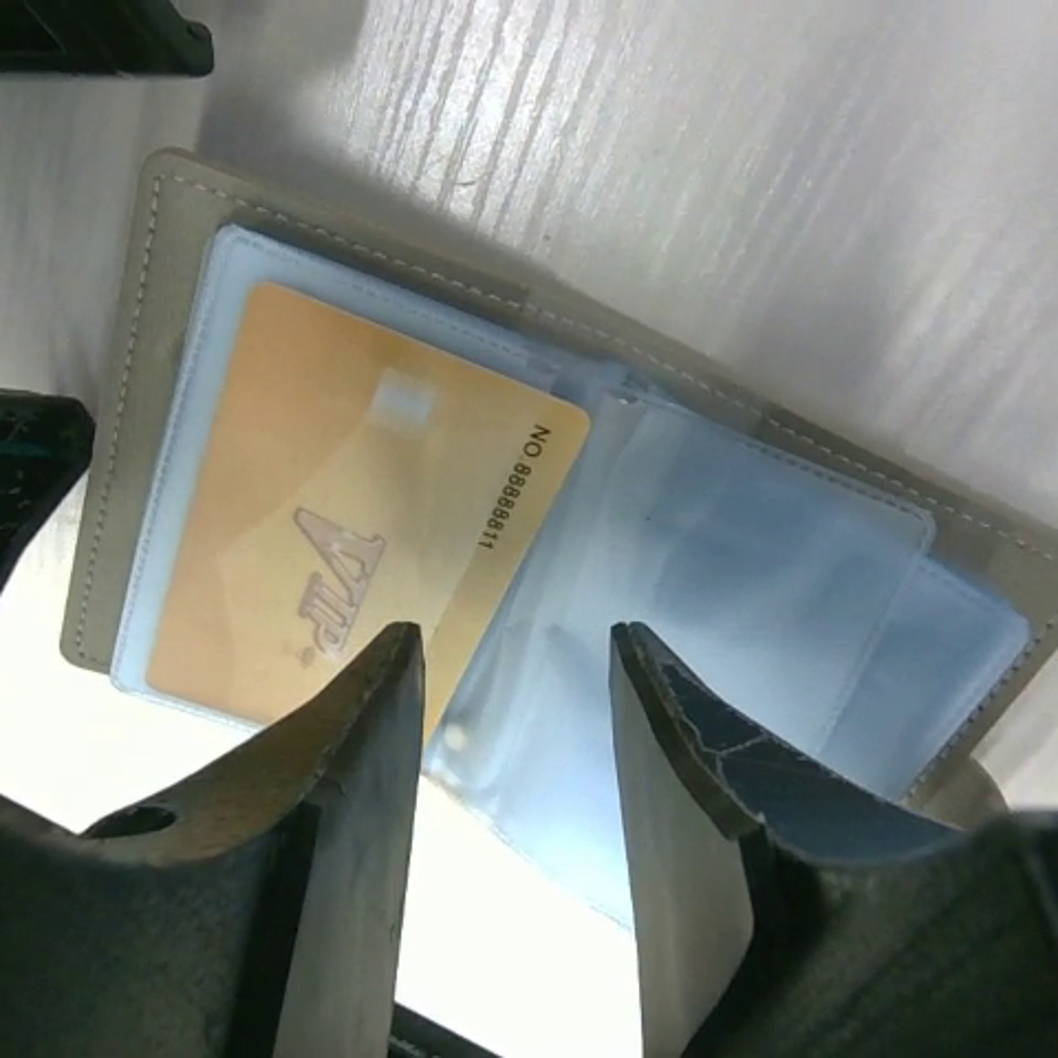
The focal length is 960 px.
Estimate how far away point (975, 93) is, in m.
0.127
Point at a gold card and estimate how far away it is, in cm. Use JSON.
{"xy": [389, 457], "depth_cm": 15.1}
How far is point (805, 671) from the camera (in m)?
0.152
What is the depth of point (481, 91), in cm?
14.3
